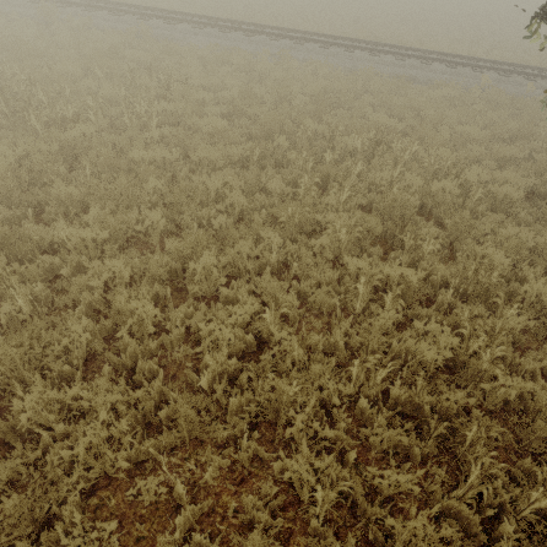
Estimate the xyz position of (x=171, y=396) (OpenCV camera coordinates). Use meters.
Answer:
(-1.07, 1.30, 4.30)

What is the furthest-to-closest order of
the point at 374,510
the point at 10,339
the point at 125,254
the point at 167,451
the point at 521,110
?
1. the point at 521,110
2. the point at 125,254
3. the point at 10,339
4. the point at 167,451
5. the point at 374,510

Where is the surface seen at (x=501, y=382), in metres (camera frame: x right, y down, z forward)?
(2.57, 1.22, 4.23)

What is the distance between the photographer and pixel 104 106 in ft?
33.3

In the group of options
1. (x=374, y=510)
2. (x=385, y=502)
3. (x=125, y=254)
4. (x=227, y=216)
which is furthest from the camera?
(x=227, y=216)

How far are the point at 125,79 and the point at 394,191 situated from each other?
8.20 m

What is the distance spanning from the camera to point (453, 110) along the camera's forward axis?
12061mm

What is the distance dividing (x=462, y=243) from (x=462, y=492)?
4297 millimetres

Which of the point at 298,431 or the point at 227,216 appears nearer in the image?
the point at 298,431

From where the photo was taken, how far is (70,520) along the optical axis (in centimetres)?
341

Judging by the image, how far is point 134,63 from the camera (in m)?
13.4

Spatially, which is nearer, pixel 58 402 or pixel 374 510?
pixel 374 510

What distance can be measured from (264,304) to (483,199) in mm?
5599

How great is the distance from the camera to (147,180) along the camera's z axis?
748 centimetres

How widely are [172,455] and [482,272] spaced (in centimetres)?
469

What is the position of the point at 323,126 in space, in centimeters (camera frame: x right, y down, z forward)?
(136, -392, 1032)

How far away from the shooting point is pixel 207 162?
26.4 ft

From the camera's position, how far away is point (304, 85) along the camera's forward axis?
44.2 ft

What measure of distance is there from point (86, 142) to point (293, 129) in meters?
4.78

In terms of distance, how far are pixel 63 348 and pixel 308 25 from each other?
22.0 m

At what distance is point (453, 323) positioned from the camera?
4.95 metres

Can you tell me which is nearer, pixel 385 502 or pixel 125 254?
pixel 385 502

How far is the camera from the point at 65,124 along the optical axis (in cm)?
904
